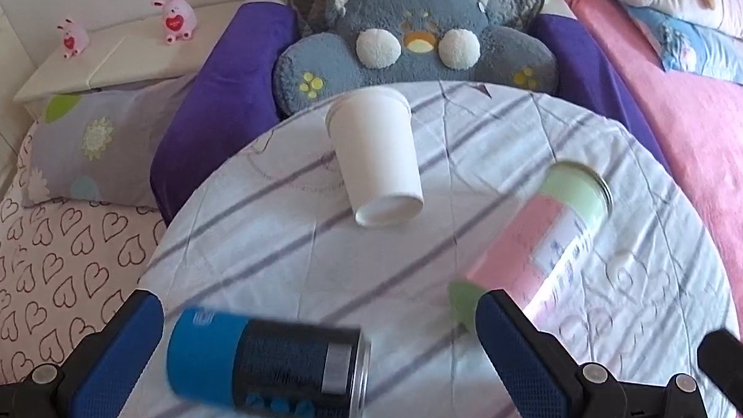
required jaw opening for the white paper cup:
59 millimeters
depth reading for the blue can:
178 millimeters
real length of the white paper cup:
108 millimeters
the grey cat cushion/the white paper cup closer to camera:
the white paper cup
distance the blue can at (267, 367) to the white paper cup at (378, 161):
155 millimeters
